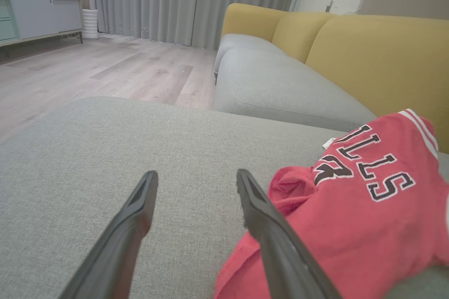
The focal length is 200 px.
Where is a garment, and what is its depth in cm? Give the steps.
Position in the image: (362, 207)
Endpoints: (339, 138), (404, 277)
Apparent size = √((404 - 339)² + (277 - 138)²) = 153 px
True size ≈ 17.0 cm
Distance = focal length × true size / apparent size = 200 × 17.0 / 153 = 22.2 cm
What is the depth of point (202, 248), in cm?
19.3
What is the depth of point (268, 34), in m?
2.486
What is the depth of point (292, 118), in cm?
64.7
